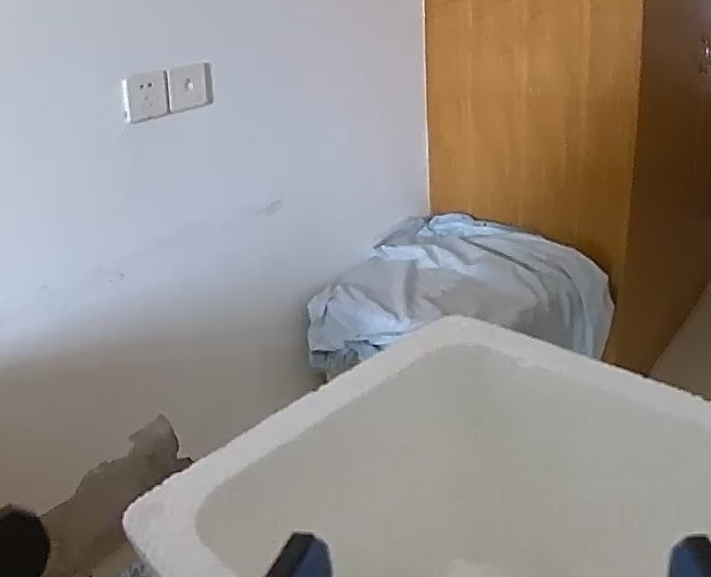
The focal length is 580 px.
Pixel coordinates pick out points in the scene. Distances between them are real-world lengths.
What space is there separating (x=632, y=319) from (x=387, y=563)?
1.411 m

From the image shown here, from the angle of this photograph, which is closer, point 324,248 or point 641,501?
point 641,501

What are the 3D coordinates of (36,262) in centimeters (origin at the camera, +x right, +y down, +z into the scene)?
(-56.5, -6.9, 89.4)

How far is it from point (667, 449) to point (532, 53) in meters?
1.278

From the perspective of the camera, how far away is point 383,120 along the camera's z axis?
1422 millimetres

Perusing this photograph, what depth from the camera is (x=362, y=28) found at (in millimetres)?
1292

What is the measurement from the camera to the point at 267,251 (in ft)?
4.151

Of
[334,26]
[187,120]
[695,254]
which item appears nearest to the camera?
[187,120]

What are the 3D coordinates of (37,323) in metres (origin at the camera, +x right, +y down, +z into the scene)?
(-0.575, 0.033, 0.910)

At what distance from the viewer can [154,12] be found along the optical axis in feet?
3.058

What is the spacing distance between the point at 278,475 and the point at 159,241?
959mm

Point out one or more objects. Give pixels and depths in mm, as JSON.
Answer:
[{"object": "foam box", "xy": [348, 410], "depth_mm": 216}]

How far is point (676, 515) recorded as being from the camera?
18.4 cm

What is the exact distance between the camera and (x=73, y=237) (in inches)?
36.84

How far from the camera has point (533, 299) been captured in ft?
3.829

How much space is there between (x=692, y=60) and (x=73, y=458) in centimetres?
186.9

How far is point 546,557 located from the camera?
0.245 m

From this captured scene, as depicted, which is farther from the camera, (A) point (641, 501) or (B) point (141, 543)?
(A) point (641, 501)
